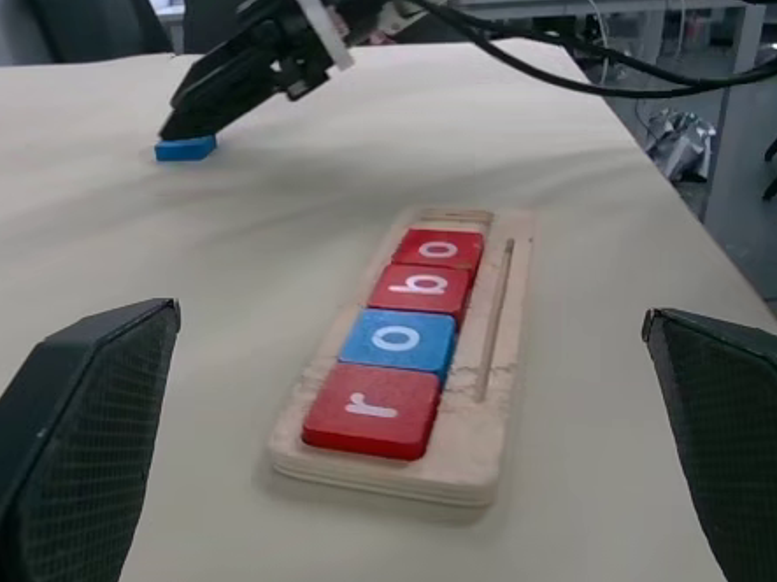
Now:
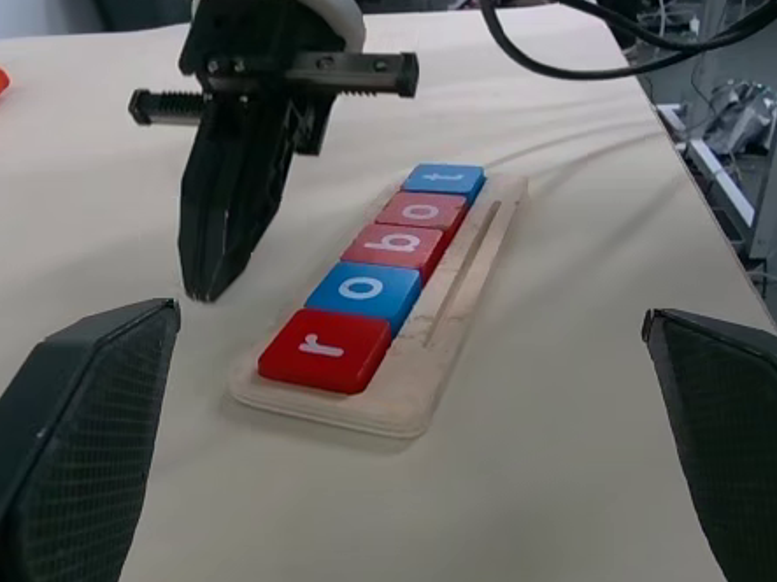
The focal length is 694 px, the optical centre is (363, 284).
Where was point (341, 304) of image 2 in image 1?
[378, 357]
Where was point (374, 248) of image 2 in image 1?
[400, 291]
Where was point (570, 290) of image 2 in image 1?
[607, 332]
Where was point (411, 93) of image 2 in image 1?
moved
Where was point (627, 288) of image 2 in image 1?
hidden
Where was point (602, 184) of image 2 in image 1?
[608, 220]
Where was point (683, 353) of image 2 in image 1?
on the gripper
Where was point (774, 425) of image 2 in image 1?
on the gripper
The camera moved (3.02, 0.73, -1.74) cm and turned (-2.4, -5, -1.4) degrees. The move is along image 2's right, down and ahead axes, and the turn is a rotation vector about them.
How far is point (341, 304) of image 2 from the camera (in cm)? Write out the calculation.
In image 1: (378, 357)
Lens distortion: small
Corrected for the turn = (378, 357) rotated by (2.4, 5, 1.4) degrees = (437, 329)
Shift in x = 437 - 341 = 96 px
Pixels from centre = 437 - 363 = 74 px
Depth = (focal length * move right - pixels from centre * move ahead) / shift = (694 * 3.02 - 74 * (-1.74)) / 96 = (2095.88 - (-128.76)) / 96 = 2224.64 / 96 = 23.2 cm
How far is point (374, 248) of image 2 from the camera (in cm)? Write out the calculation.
In image 1: (400, 291)
Lens distortion: small
Corrected for the turn = (400, 291) rotated by (2.4, 5, 1.4) degrees = (461, 263)
Shift in x = 461 - 374 = 87 px
Pixels from centre = 461 - 363 = 98 px
Depth = (focal length * move right - pixels from centre * move ahead) / shift = (694 * 3.02 - 98 * (-1.74)) / 87 = (2095.88 - (-170.52)) / 87 = 2266.4 / 87 = 26.1 cm
